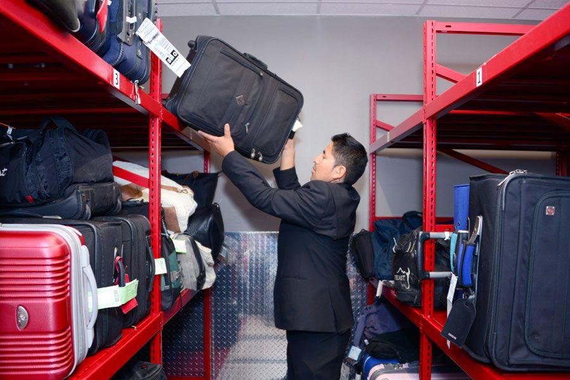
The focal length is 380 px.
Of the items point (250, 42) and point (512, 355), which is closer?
point (512, 355)

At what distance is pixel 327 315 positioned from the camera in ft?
6.74

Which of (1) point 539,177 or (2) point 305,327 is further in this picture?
(2) point 305,327

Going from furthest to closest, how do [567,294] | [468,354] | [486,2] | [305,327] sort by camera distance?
[486,2], [305,327], [468,354], [567,294]

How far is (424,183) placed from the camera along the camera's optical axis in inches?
72.2

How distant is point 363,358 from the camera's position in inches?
109

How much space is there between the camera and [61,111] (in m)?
1.77

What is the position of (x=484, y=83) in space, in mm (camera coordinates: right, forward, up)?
(655, 1242, 350)

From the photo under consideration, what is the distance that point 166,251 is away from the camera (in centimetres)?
179

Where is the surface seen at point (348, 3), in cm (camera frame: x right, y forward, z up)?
(51, 303, 149)

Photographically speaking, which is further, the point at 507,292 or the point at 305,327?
the point at 305,327

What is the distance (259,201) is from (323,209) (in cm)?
35

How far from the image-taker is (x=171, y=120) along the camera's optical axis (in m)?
1.90

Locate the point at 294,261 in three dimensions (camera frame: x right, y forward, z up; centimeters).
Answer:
(5, 213, -40)

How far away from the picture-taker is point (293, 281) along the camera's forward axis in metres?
2.08

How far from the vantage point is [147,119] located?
1.99 m

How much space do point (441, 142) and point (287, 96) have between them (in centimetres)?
141

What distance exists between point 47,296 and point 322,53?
9.42ft

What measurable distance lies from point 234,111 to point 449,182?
226 cm

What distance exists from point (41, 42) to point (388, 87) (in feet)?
9.35

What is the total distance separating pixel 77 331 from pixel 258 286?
2150 millimetres

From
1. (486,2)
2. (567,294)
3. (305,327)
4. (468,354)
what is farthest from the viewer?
(486,2)

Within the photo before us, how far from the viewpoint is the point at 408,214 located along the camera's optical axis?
276cm
